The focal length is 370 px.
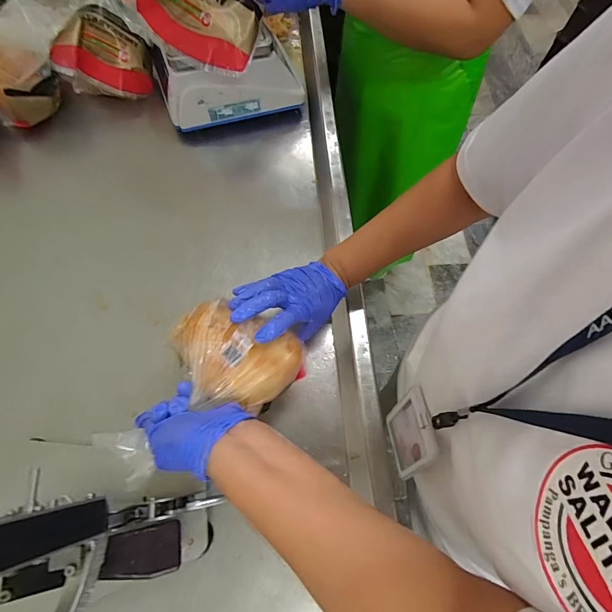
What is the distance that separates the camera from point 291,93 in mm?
687

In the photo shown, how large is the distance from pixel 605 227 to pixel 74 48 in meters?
0.850

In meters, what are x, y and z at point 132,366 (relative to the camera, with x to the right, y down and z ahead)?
(-0.242, 0.082, 0.554)

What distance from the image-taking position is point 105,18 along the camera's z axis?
2.199 ft

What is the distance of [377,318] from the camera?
1403mm

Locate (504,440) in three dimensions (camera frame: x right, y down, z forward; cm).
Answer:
(12.5, 8.3, 22.6)

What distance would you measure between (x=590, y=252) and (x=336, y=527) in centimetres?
24.8

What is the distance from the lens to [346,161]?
0.902 metres

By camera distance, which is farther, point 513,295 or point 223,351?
point 223,351

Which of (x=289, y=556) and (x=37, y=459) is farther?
(x=37, y=459)

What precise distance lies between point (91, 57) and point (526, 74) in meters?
2.326

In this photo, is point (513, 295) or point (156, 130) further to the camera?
point (156, 130)

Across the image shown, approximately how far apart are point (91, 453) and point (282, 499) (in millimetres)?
319

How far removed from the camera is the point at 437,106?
0.703 metres

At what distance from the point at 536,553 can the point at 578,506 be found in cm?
3.5

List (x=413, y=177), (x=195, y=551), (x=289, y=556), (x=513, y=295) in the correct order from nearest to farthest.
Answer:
(x=513, y=295) → (x=289, y=556) → (x=195, y=551) → (x=413, y=177)

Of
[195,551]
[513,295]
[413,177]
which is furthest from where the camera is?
[413,177]

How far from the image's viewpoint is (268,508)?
0.297 m

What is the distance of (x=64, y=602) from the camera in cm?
31.3

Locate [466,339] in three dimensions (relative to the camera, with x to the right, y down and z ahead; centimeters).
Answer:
(11.9, 2.4, 26.2)

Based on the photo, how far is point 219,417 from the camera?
338 mm

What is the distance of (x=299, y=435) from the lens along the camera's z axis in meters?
0.514

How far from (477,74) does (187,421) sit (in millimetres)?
769
